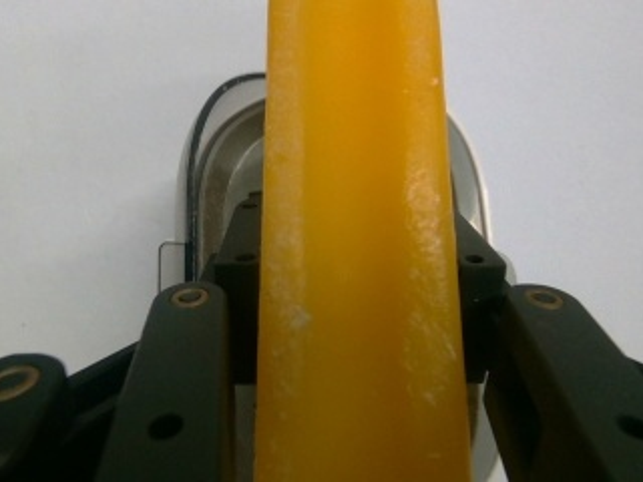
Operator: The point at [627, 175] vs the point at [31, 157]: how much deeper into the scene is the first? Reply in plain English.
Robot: It's 1.9 inches deeper.
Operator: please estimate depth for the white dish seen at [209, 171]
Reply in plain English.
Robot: The depth is 4.6 inches.
